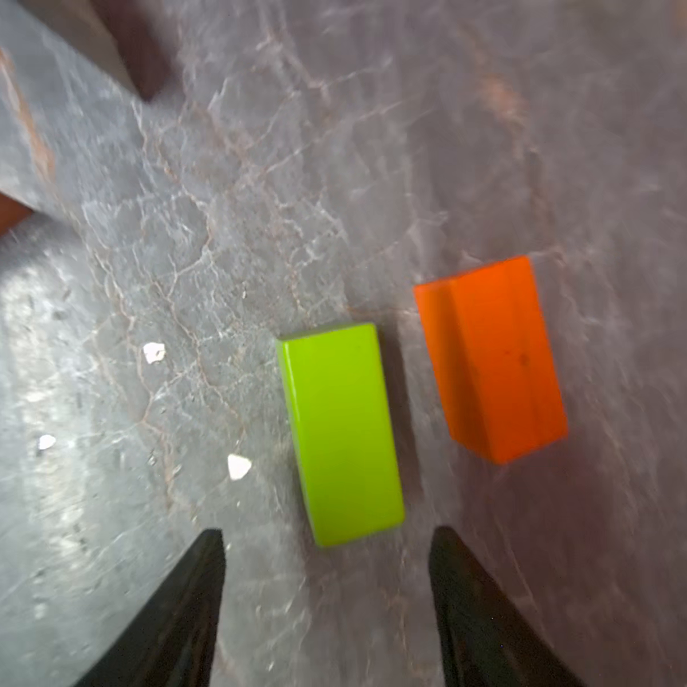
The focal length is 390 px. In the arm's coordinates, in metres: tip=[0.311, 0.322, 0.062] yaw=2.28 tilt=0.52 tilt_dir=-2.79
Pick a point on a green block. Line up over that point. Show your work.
Green block: at (342, 435)
Going straight down, the gripper lands at: (310, 515)
Error right in the image ~ 0.010 m
Error up in the image ~ 0.022 m
Image right, in the arm's axes = (cos(yaw), sin(yaw)) = (cos(2.28), sin(2.28)) = (-0.651, 0.759)
Image up, in the arm's axes = (-sin(yaw), cos(yaw)) = (-0.759, -0.651)
Move = error right * image right + error up * image up = 0.010 * (-0.651, 0.759) + 0.022 * (-0.759, -0.651) = (-0.023, -0.007) m
Target = tip + move = (0.311, 0.322) + (-0.023, -0.007) = (0.288, 0.315) m
Length of the move = sqrt((-0.023)**2 + (-0.007)**2) = 0.024 m
Lined up before moving (within 0.02 m)? 0.024 >= 0.02, so no
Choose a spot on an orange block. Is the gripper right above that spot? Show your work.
Orange block: at (493, 358)
Going straight down, the gripper lands at: (310, 515)
Error right in the image ~ 0.059 m
Error up in the image ~ 0.044 m
Image right, in the arm's axes = (cos(yaw), sin(yaw)) = (cos(2.28), sin(2.28)) = (-0.651, 0.759)
Image up, in the arm's axes = (-sin(yaw), cos(yaw)) = (-0.759, -0.651)
Move = error right * image right + error up * image up = 0.059 * (-0.651, 0.759) + 0.044 * (-0.759, -0.651) = (-0.072, 0.016) m
Target = tip + move = (0.311, 0.322) + (-0.072, 0.016) = (0.239, 0.338) m
Length of the move = sqrt((-0.072)**2 + 0.016**2) = 0.074 m
Lined up (within 0.02 m)? 0.074 >= 0.02, so no
